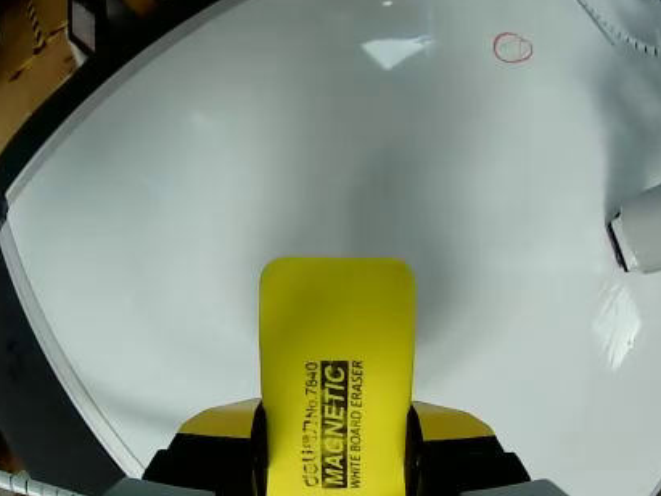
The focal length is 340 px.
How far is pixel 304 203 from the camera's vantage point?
17.0 centimetres

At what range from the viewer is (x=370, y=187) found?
0.564 ft

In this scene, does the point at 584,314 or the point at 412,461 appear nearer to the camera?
the point at 412,461

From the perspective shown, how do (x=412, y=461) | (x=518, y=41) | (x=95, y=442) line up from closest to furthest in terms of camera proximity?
(x=412, y=461)
(x=95, y=442)
(x=518, y=41)

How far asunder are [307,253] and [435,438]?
0.110 meters

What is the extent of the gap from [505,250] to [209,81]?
0.198 metres

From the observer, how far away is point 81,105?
17.7cm

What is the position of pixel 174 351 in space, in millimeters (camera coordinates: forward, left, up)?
(159, 82, -54)

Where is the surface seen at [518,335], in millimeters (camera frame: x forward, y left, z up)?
(164, -105, -48)

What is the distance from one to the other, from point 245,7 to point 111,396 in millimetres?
265

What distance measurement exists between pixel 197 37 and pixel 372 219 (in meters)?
0.169

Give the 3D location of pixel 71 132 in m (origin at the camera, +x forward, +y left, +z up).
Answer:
(0.174, 0.179, 0.081)

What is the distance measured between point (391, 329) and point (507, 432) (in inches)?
5.35

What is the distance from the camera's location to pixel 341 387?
0.090 meters

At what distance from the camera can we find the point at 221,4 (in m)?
0.188

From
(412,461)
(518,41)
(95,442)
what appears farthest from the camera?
(518,41)

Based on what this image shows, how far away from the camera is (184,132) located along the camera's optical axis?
0.174 meters

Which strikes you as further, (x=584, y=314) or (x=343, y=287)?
(x=584, y=314)

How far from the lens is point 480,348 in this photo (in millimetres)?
163

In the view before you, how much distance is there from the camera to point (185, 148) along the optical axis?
0.173 m

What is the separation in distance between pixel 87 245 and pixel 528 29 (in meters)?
0.344

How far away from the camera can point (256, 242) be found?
0.167 metres

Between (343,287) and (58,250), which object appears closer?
(343,287)
